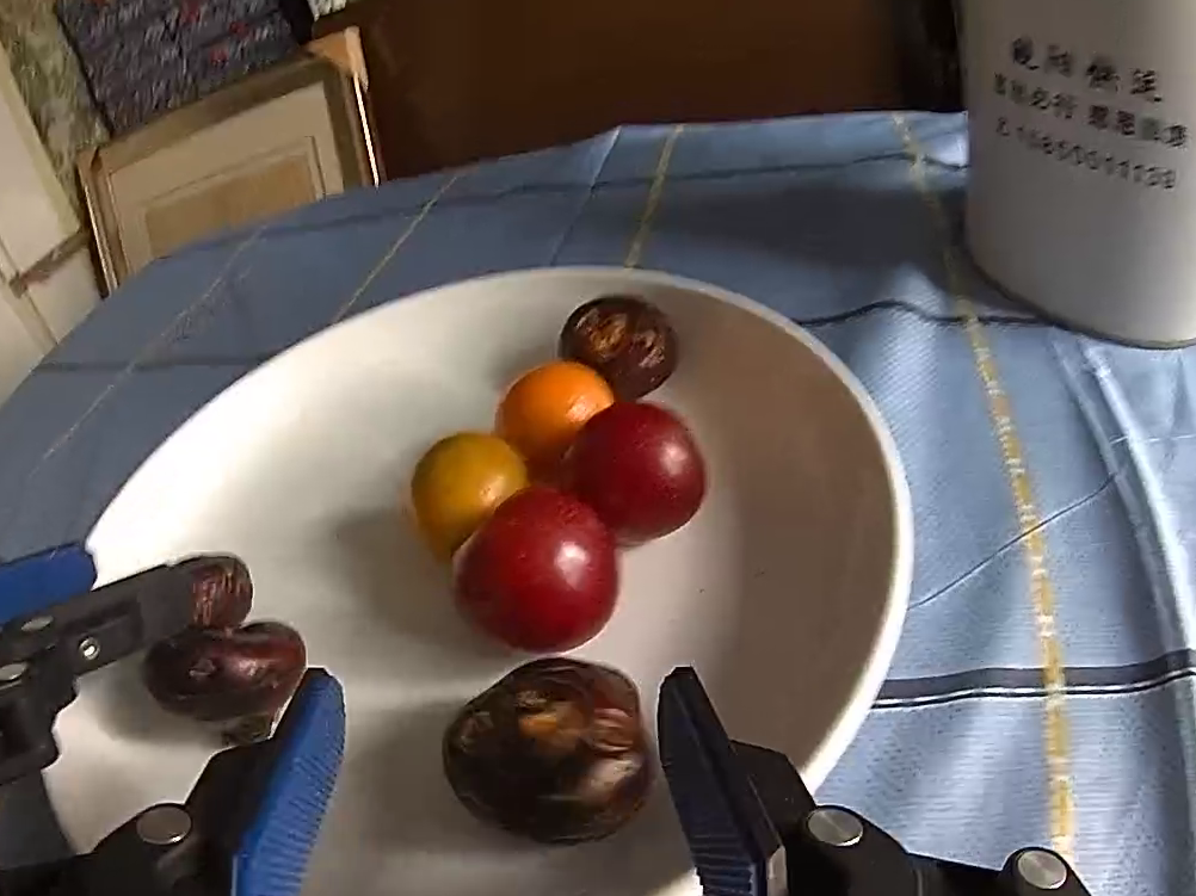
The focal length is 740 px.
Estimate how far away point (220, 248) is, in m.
0.55
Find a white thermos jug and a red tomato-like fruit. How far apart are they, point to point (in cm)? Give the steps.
White thermos jug: at (1059, 173), depth: about 19.6 cm
Red tomato-like fruit: at (535, 578), depth: about 16.6 cm
Offset in the image plane: about 24.4 cm
Depth offset = 19.6 - 16.6 = 3.0 cm
Straight-line distance = sqrt(offset in the image plane^2 + depth offset^2) = sqrt(24.4^2 + 3.0^2) = 24.6 cm
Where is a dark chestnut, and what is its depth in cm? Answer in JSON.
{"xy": [548, 755], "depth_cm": 14.1}
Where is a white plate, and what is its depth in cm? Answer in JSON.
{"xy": [781, 593], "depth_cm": 17.3}
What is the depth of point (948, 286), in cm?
26.4
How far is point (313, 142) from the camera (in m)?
1.04
